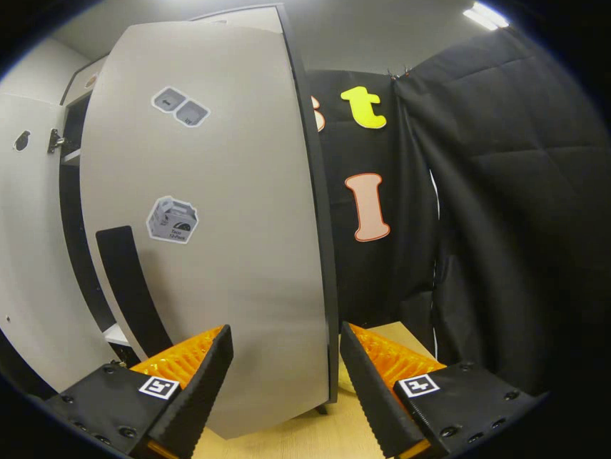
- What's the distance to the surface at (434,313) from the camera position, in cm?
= 86
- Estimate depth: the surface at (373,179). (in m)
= 0.91
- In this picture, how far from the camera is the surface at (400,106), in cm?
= 94
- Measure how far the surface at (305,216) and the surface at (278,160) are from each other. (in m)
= 0.08
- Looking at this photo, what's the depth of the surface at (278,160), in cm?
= 25
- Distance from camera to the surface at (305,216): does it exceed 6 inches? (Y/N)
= Y
